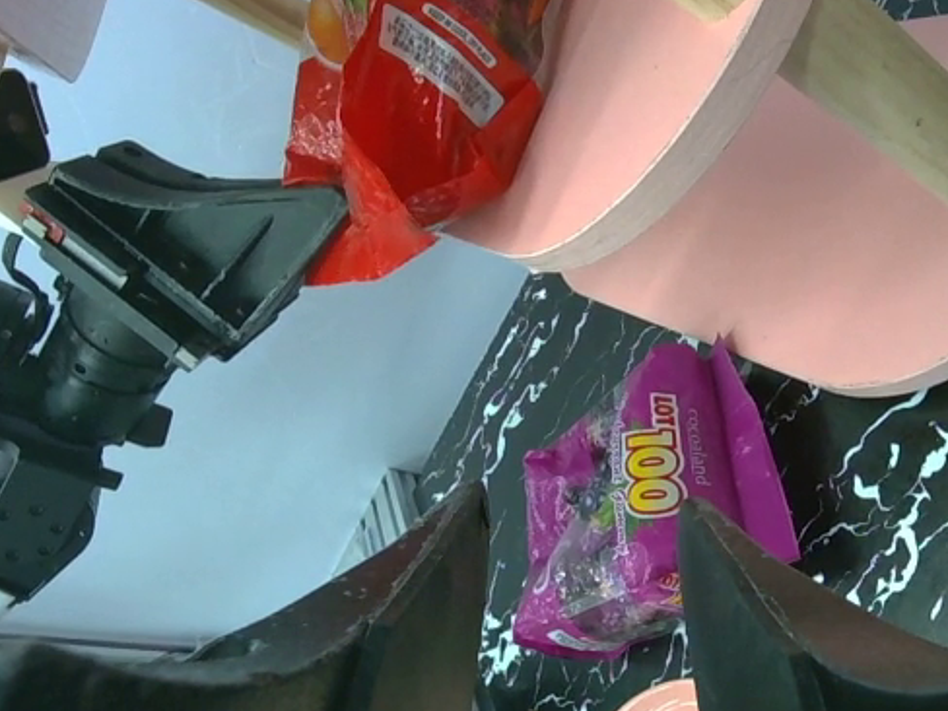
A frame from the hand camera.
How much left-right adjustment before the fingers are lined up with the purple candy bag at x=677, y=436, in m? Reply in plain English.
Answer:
The TCP must translate sideways to align with the purple candy bag at x=677, y=436, by 0.049 metres right.
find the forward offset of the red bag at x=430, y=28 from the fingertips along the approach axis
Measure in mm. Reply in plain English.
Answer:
The gripper's remaining advance to be level with the red bag at x=430, y=28 is 165 millimetres.
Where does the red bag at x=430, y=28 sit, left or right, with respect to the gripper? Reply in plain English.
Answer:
In the photo, the red bag at x=430, y=28 is found to the left of the gripper.
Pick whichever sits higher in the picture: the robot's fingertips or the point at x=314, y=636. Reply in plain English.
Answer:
The robot's fingertips are higher in the picture.
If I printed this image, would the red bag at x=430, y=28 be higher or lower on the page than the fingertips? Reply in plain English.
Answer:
In the image, the red bag at x=430, y=28 appears higher than the fingertips.
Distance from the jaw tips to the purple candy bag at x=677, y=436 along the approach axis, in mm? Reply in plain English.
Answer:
The purple candy bag at x=677, y=436 lies ahead of the gripper tips, along the gripper axis, by 151 millimetres.
